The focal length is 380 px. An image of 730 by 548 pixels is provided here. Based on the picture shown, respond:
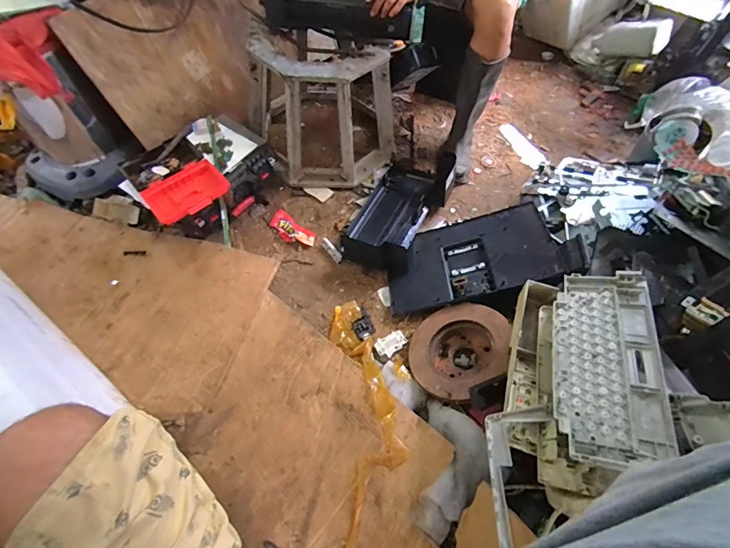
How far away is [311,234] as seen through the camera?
116.3 cm

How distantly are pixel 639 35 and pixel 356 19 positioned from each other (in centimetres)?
112.2

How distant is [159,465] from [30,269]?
37.44 inches

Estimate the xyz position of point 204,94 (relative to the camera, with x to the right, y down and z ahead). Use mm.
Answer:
(-519, -581, 1236)

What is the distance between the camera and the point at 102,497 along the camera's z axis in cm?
38.7

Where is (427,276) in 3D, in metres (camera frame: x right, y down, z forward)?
(0.167, 0.008, 1.029)

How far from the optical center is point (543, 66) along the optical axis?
1.614m

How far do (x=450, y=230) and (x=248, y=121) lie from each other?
27.99 inches

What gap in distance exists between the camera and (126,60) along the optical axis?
3.368ft

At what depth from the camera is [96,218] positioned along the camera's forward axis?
113.3 cm

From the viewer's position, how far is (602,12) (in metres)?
1.530

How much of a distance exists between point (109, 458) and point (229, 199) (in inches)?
30.31

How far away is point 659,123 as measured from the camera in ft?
3.540

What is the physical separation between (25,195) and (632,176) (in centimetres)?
178.4

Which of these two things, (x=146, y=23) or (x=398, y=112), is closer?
(x=146, y=23)

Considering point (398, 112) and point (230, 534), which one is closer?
point (230, 534)

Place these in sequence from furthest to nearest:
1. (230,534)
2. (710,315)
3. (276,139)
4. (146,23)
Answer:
(276,139) > (146,23) > (710,315) > (230,534)

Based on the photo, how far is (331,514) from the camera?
0.766 m

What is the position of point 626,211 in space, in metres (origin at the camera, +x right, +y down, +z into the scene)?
(0.623, -0.148, 0.911)

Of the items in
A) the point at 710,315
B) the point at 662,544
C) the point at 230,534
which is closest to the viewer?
the point at 662,544

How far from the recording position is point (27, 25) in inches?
34.57

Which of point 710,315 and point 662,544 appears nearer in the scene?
point 662,544

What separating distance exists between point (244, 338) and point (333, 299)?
24.7cm
